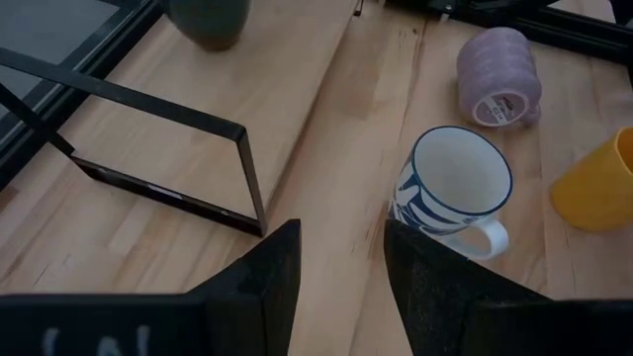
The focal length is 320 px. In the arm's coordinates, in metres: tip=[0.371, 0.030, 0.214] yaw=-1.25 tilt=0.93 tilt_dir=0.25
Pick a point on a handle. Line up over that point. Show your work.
Handle: pixel (489, 225)
Spot straight below the gripper: (309, 332)
Offset right in the image ≈ 0.134 m
Offset up in the image ≈ 0.064 m
Image right, in the arm's axes = (cos(yaw), sin(yaw)) = (cos(-1.25), sin(-1.25)) = (0.315, -0.949)
Image up, in the arm's axes = (-sin(yaw), cos(yaw)) = (0.949, 0.315)
Move = offset right × image right + offset up × image up = 0.134 × (0.315, -0.949) + 0.064 × (0.949, 0.315) = (0.103, -0.107) m
New position = tip + move = (0.371, 0.030) + (0.103, -0.107) = (0.474, -0.077) m
Length of the move = √(0.103² + (-0.107)²) = 0.149 m
Lined up before moving (within 0.02 m)? 0.149 ≥ 0.02, so no
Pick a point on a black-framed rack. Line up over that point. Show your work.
Black-framed rack: pixel (120, 94)
Spot straight below the gripper: (309, 332)
Offset right in the image ≈ -0.120 m
Offset up in the image ≈ 0.096 m
Image right, in the arm's axes = (cos(yaw), sin(yaw)) = (cos(-1.25), sin(-1.25)) = (0.315, -0.949)
Image up, in the arm's axes = (-sin(yaw), cos(yaw)) = (0.949, 0.315)
Move = offset right × image right + offset up × image up = -0.120 × (0.315, -0.949) + 0.096 × (0.949, 0.315) = (0.053, 0.144) m
New position = tip + move = (0.371, 0.030) + (0.053, 0.144) = (0.424, 0.174) m
Length of the move = √(0.053² + 0.144²) = 0.153 m
Lined up before moving (within 0.02 m)? 0.153 ≥ 0.02, so no
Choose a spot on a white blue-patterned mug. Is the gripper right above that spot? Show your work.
White blue-patterned mug: pixel (453, 186)
Spot straight below the gripper: (309, 332)
Offset right in the image ≈ 0.107 m
Offset up in the image ≈ 0.093 m
Image right, in the arm's axes = (cos(yaw), sin(yaw)) = (cos(-1.25), sin(-1.25)) = (0.315, -0.949)
Image up, in the arm's axes = (-sin(yaw), cos(yaw)) = (0.949, 0.315)
Move = offset right × image right + offset up × image up = 0.107 × (0.315, -0.949) + 0.093 × (0.949, 0.315) = (0.122, -0.072) m
New position = tip + move = (0.371, 0.030) + (0.122, -0.072) = (0.493, -0.042) m
Length of the move = √(0.122² + (-0.072)²) = 0.142 m
Lined up (within 0.02 m)? 0.142 ≥ 0.02, so no
